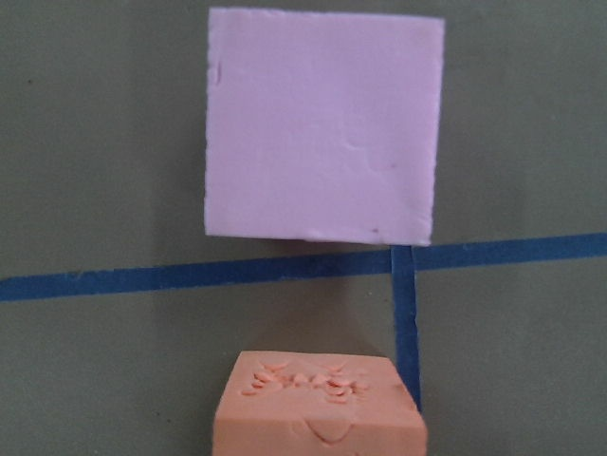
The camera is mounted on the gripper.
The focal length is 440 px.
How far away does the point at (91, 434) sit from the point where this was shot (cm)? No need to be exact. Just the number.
18
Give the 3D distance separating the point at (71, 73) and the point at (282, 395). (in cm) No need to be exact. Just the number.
14
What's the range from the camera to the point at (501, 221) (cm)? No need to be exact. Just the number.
18
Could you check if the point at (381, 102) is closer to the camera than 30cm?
yes
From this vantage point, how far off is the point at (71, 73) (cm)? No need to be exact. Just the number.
17
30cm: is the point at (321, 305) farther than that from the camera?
no
